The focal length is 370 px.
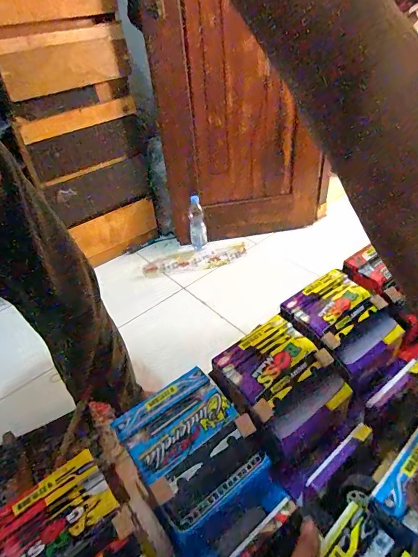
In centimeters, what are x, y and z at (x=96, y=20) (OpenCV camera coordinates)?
(-32.5, -74.4, 106.2)

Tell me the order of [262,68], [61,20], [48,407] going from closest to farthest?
[61,20] < [262,68] < [48,407]

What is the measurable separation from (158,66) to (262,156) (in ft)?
1.54

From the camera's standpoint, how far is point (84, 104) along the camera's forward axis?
116.8 cm

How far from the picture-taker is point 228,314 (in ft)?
4.31

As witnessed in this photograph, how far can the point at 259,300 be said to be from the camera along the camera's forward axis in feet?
4.48

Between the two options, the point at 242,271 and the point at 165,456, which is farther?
the point at 242,271

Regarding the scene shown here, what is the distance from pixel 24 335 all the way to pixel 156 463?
1196mm

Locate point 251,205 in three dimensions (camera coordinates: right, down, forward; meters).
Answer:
(0.175, -0.303, 1.527)

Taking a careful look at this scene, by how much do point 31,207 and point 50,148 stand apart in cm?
69.3

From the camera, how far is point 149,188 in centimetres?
142.4

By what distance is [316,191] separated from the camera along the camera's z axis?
1511mm

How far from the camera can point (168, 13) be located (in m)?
1.07

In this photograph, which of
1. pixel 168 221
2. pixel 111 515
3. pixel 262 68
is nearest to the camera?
pixel 111 515

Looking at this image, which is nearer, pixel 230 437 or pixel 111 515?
pixel 111 515

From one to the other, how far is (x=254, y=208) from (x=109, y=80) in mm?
709

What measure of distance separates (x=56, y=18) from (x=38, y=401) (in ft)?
3.91

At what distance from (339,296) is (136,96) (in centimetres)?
98.1

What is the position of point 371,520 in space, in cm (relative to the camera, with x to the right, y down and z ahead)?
(16.2, 24.1, 36.7)

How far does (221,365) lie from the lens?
0.52 meters

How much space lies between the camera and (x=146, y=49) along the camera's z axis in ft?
3.76

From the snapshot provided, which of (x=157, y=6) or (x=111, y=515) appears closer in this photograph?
(x=111, y=515)

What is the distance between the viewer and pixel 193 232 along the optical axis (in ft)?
4.90
